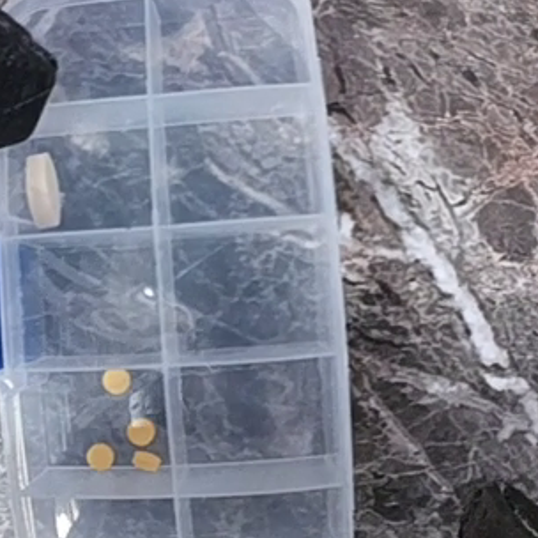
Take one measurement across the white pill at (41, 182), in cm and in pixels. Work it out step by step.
True span ≈ 1.7 cm
Opposite edges: (37, 154), (49, 227)
Span in the image = √((49 - 37)² + (227 - 154)²) = 74 px
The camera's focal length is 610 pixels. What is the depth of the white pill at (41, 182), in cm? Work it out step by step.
Depth = focal length · true span / span in the image = 610 · 1.7 / 74 = 14.0 cm
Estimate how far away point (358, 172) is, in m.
0.130
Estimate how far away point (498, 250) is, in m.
0.127
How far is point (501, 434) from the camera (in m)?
0.122
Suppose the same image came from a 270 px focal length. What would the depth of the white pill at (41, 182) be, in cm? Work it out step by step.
Depth = focal length · true span / span in the image = 270 · 1.7 / 74 = 6.2 cm
